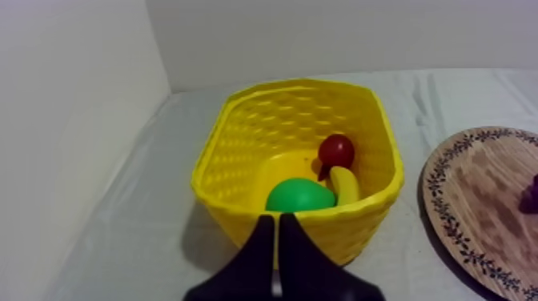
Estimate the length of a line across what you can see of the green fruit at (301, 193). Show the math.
Physical span ≈ 6.8 cm
Edges: (268, 198), (330, 190)
Span in pixels = √((330 - 268)² + (198 - 190)²) = 63 px
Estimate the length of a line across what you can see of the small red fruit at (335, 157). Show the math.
Physical span ≈ 4.7 cm
Edges: (318, 157), (354, 157)
Span in pixels = 354 - 318 = 36 px
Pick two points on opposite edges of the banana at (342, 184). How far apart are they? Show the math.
Physical span ≈ 2.8 cm
Edges: (333, 187), (356, 181)
Span in pixels = √((356 - 333)² + (187 - 181)²) = 24 px
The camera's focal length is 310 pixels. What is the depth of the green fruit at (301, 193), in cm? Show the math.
Distance = focal length · physical span / span in pixels = 310 · 6.8 / 63 = 33.5 cm
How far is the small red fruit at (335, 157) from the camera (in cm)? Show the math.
Distance = focal length · physical span / span in pixels = 310 · 4.7 / 36 = 40.5 cm
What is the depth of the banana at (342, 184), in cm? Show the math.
Distance = focal length · physical span / span in pixels = 310 · 2.8 / 24 = 36.2 cm
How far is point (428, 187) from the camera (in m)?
0.340
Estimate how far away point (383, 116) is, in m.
0.315
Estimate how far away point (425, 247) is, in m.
0.289
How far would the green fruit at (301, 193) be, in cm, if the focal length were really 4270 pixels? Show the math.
Distance = focal length · physical span / span in pixels = 4270 · 6.8 / 63 = 460.9 cm
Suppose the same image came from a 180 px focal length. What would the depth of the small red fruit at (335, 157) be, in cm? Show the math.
Distance = focal length · physical span / span in pixels = 180 · 4.7 / 36 = 23.5 cm
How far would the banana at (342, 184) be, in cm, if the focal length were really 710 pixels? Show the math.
Distance = focal length · physical span / span in pixels = 710 · 2.8 / 24 = 82.8 cm
